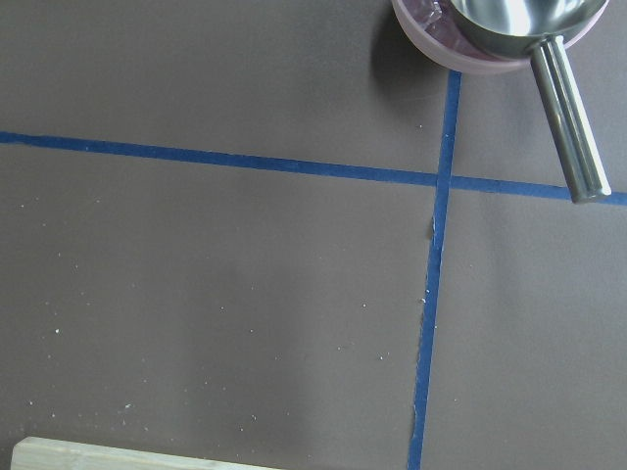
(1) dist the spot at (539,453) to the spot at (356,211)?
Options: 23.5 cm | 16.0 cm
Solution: 23.5 cm
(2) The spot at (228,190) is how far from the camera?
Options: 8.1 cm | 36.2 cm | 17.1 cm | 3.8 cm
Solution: 36.2 cm
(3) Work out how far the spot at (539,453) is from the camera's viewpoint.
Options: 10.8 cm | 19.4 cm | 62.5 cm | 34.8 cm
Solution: 34.8 cm
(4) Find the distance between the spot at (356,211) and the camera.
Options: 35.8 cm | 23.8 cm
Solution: 35.8 cm
